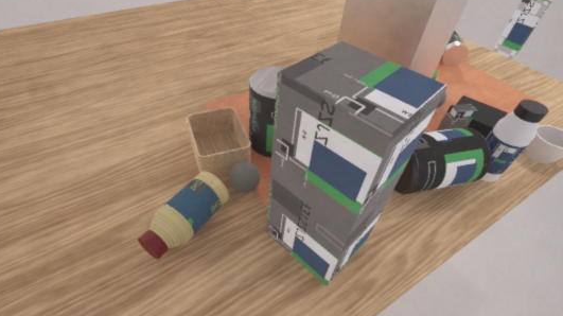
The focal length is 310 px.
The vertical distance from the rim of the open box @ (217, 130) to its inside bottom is 0.04 meters.
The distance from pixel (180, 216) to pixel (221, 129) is 0.19 meters.
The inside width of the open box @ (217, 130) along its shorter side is 0.07 meters.
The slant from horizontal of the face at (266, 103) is 90 degrees.
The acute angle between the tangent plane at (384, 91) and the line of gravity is 90 degrees.
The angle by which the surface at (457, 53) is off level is 90 degrees.
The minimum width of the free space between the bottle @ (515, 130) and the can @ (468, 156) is 0.02 meters.
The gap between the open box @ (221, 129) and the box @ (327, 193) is 0.09 meters.
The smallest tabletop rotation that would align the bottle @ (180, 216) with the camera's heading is 28 degrees.
